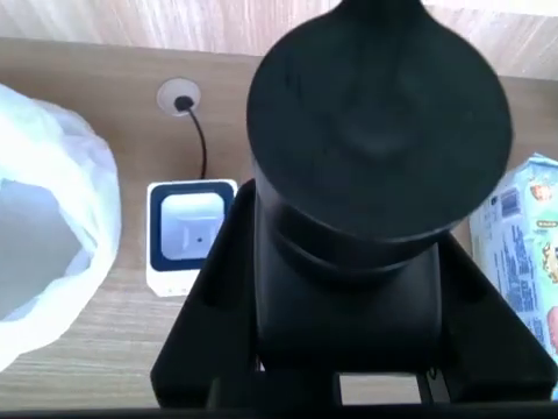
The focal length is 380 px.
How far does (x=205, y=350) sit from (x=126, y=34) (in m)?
0.551

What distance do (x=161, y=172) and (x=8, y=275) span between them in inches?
7.91

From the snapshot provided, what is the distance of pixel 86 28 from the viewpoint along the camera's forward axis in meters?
0.515

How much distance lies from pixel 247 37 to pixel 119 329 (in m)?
0.395

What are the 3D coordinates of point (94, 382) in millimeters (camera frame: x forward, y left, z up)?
(399, 191, -180)

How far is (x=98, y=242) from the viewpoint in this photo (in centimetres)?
38.8

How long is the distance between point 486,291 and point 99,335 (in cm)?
42.5

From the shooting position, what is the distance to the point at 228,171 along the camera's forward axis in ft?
1.571

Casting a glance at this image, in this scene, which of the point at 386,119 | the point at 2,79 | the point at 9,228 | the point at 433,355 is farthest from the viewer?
the point at 2,79

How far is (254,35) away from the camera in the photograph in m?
0.503

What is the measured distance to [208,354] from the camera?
73 millimetres

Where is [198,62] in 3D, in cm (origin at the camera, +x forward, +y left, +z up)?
(53.5, 11.3, 20.7)

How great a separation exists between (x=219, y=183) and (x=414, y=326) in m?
0.340

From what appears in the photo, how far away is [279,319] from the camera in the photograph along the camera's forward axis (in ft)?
0.247

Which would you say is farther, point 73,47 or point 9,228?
point 73,47

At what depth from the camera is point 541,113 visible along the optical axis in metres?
0.537

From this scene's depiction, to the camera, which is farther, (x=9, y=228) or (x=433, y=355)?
(x=9, y=228)

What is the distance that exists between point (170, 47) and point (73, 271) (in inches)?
12.81

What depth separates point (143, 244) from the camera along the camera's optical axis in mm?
447

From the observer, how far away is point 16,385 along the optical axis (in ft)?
1.301

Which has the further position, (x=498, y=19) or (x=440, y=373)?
(x=498, y=19)

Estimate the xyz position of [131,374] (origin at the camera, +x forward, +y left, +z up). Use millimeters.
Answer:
(403, 154, -173)

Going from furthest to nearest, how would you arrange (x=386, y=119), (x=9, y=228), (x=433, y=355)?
(x=9, y=228), (x=433, y=355), (x=386, y=119)
